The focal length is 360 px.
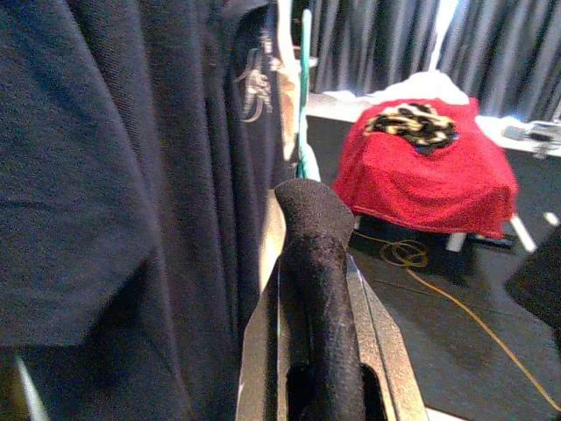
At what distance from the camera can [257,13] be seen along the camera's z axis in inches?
11.44

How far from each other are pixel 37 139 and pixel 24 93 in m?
0.015

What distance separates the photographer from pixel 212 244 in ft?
0.853

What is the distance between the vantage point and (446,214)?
3.512ft

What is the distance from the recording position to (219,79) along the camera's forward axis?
258 millimetres

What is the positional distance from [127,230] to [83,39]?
0.076m

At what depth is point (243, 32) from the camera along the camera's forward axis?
0.283 metres

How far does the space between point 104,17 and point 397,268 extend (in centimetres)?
126.4

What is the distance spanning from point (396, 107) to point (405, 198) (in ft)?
1.269

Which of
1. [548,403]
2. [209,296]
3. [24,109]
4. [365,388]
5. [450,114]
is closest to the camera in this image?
[365,388]

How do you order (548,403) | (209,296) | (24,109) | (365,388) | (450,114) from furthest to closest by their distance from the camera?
(450,114)
(548,403)
(209,296)
(24,109)
(365,388)

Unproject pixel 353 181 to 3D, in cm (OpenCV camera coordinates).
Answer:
(25.4, -8.0, 120.8)

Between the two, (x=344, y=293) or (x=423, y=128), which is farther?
(x=423, y=128)

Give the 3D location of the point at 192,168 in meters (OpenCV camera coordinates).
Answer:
(-0.054, -0.023, 0.226)

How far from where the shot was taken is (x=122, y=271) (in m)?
0.156

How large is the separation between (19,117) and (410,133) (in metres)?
1.223

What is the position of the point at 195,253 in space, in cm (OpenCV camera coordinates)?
(-5.8, 3.4, 25.2)

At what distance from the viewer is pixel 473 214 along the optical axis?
1.037 meters

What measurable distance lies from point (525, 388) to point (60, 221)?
3.777 feet

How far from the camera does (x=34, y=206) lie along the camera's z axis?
0.416 feet

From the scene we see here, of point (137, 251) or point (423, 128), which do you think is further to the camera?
point (423, 128)

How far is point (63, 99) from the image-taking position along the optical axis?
0.128 metres

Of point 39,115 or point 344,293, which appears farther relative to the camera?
point 39,115
